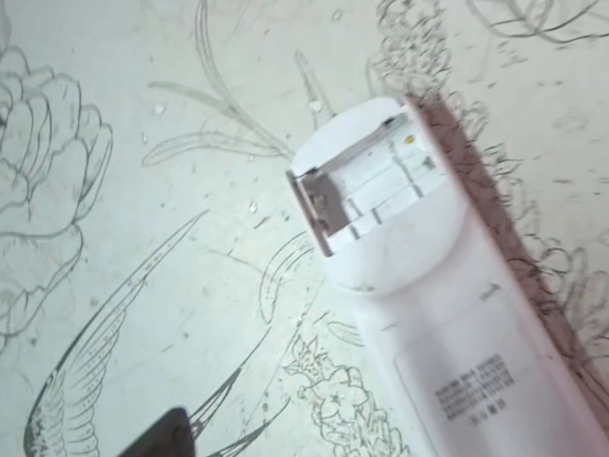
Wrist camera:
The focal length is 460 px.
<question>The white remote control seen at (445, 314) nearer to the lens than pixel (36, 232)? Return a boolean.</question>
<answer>true</answer>
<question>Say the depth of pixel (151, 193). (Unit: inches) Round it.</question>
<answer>roughly 9 in</answer>
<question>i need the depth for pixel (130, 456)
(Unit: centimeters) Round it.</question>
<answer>roughly 9 cm</answer>
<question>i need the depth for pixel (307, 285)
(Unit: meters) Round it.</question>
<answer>roughly 0.19 m</answer>
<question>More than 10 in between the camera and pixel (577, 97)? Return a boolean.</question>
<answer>false</answer>
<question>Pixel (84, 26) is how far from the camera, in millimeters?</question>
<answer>roughly 242 mm</answer>
